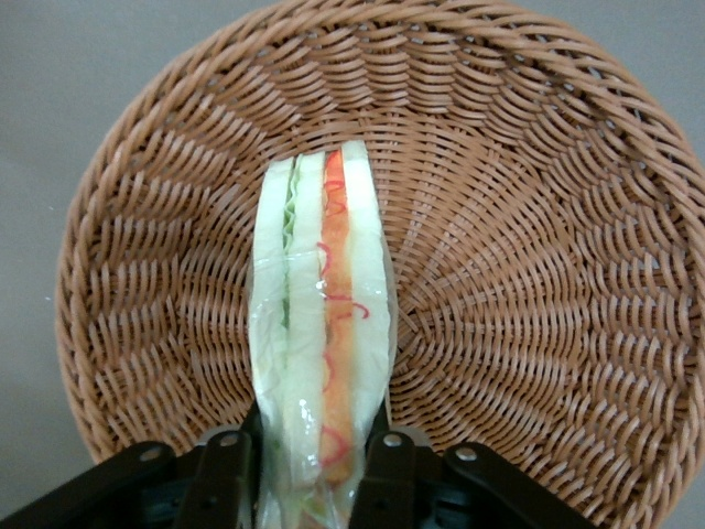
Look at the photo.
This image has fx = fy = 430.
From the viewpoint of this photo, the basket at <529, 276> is 8.5 inches away.
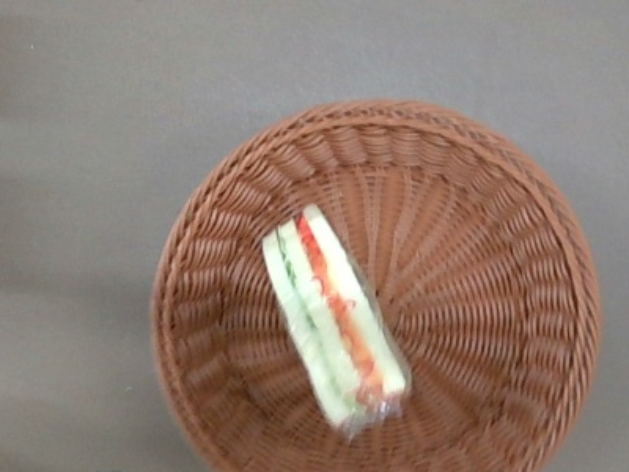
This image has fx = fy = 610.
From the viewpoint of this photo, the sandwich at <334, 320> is 13.9 inches away.
